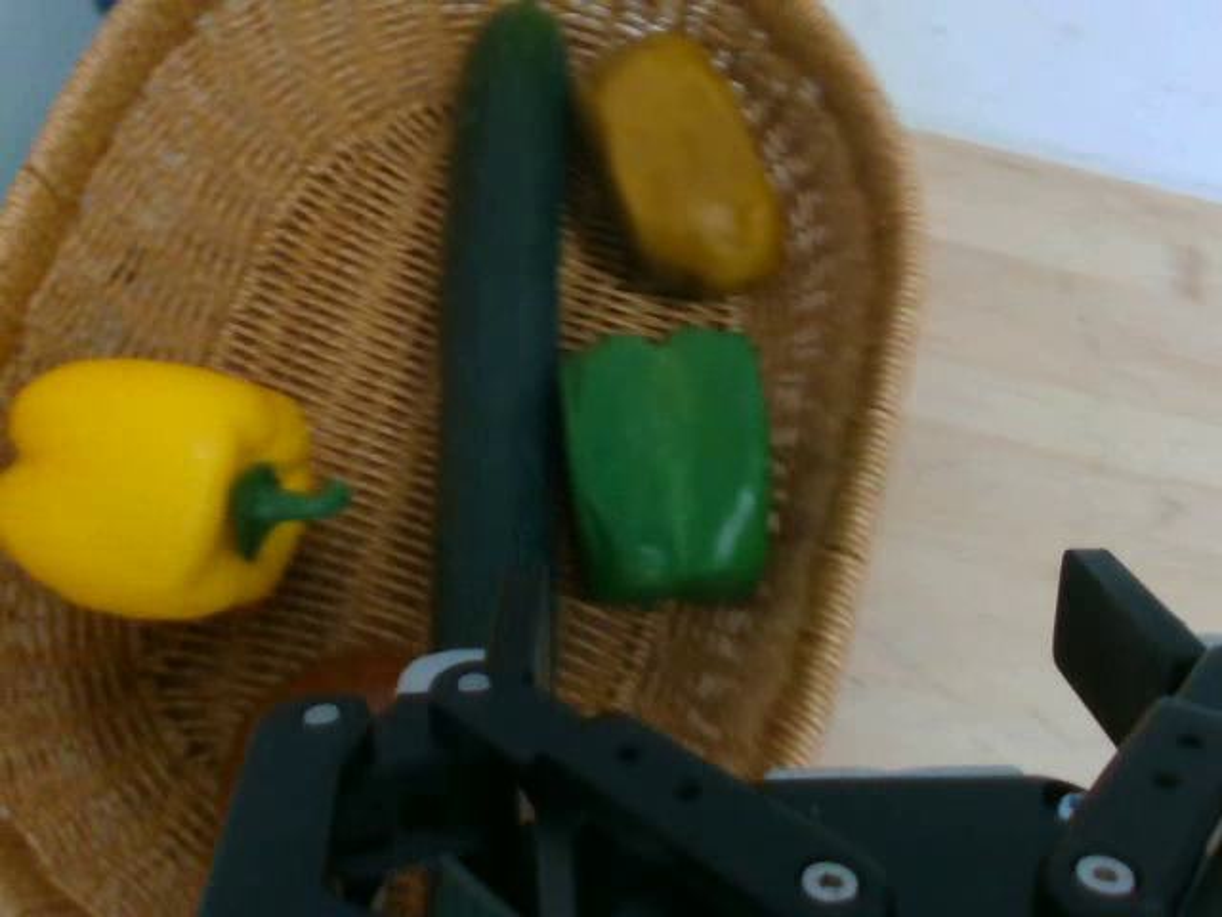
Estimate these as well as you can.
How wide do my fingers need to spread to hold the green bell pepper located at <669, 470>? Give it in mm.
60
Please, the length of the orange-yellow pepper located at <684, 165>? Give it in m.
0.091
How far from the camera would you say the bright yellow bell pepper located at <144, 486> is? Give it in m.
0.319
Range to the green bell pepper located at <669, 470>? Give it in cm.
33.4
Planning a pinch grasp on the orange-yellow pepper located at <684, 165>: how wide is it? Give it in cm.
4.9
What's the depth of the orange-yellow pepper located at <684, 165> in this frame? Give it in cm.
38.2
